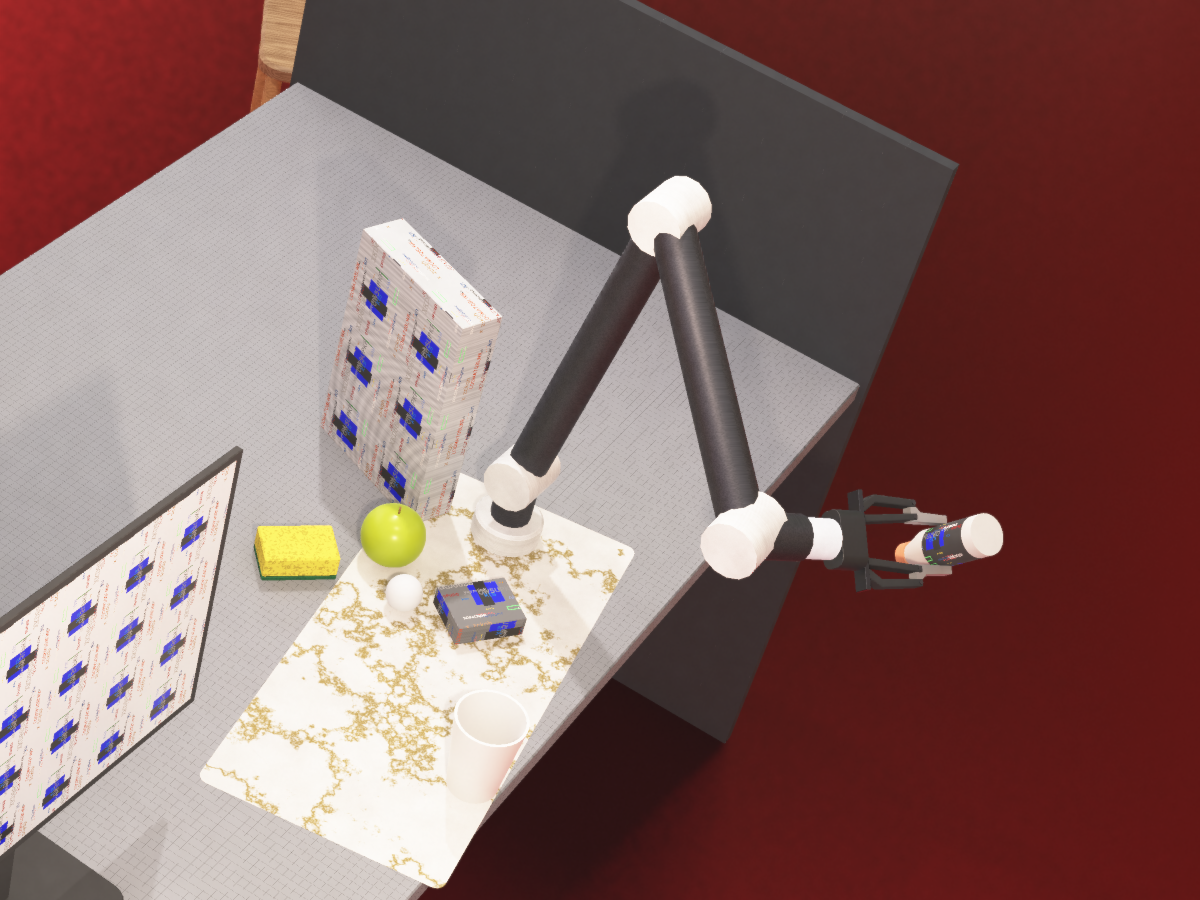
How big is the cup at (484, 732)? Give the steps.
Actual span ≈ 12.1 cm
Edge pixels: (454, 794), (504, 693)
Span in the image = √((504 − 454)² + (794 − 693)²) = 113 px
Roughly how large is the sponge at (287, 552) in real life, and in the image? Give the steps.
Actual span ≈ 9.5 cm
Edge pixels: (255, 553), (338, 552)
Span in the image = √((338 − 255)² + (553 − 552)²) = 83 px
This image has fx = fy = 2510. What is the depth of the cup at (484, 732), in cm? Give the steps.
Depth = focal length × actual span / span in the image = 2510 × 12.1 / 113 = 268.8 cm
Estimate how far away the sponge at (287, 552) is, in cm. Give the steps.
Depth = focal length × actual span / span in the image = 2510 × 9.5 / 83 = 287.3 cm
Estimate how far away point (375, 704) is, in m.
2.777
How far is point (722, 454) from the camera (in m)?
2.559
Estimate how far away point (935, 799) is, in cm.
391.2
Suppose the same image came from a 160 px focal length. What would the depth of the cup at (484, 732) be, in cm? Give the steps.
Depth = focal length × actual span / span in the image = 160 × 12.1 / 113 = 17.1 cm
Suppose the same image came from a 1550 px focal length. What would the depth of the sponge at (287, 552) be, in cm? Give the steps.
Depth = focal length × actual span / span in the image = 1550 × 9.5 / 83 = 177.4 cm
